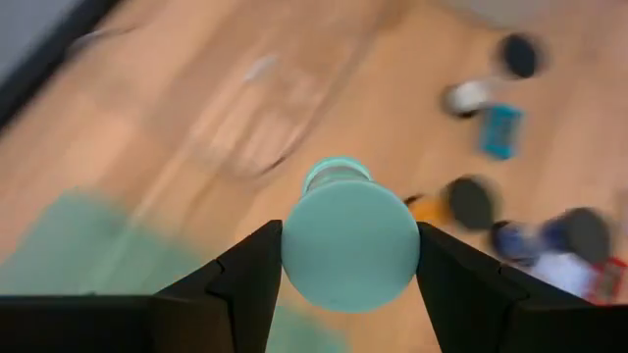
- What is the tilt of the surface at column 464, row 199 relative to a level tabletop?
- ~2°.
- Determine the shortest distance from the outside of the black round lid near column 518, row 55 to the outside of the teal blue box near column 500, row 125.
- ~6 centimeters.
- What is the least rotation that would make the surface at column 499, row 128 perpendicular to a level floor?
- ~76°.
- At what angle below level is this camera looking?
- ~73°.
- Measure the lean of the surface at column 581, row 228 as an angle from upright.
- ~87°.
